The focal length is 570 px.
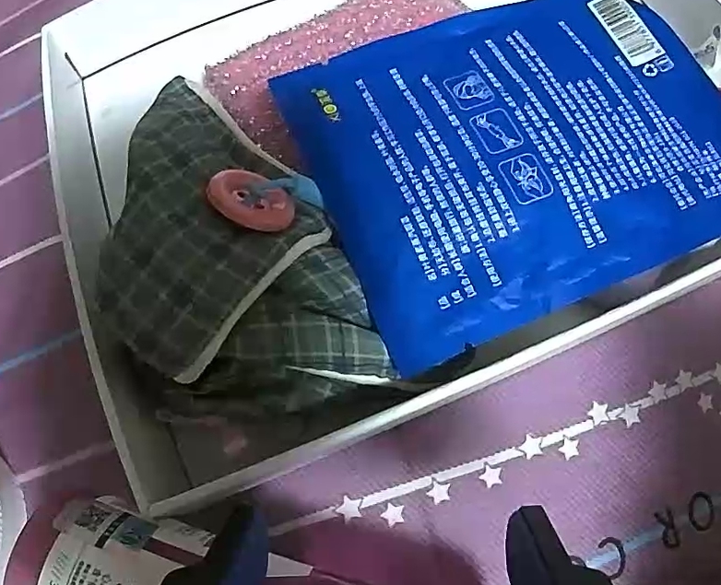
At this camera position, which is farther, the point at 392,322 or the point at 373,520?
the point at 373,520

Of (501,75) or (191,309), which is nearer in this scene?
(191,309)

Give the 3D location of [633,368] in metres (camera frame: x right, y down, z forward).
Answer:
(0.091, 0.023, 0.171)

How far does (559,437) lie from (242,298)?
0.345 feet

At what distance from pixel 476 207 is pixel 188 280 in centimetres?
7.3

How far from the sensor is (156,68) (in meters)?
0.218

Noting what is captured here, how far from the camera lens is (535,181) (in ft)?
0.465

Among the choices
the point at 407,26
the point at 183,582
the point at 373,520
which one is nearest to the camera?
the point at 183,582

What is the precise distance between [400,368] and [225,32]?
0.565 ft

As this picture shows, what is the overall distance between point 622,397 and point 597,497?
3.4 centimetres

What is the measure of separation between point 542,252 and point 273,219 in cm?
6.9

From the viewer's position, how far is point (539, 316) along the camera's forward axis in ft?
0.442

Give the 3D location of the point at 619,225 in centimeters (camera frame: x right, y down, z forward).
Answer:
(6.8, -1.9, 13.8)

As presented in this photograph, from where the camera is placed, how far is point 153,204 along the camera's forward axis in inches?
5.39

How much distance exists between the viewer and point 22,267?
0.195 metres

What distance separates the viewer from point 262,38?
0.221 metres

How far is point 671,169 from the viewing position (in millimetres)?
141

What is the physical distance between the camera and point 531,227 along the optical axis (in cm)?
13.9

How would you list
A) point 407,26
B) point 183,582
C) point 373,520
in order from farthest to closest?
point 407,26 → point 373,520 → point 183,582

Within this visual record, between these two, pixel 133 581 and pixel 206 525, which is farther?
pixel 206 525

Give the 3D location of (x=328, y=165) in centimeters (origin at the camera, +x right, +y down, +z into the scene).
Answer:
(-0.9, -3.5, 15.3)

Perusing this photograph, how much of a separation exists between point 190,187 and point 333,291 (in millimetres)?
48

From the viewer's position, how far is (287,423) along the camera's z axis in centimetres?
15.2
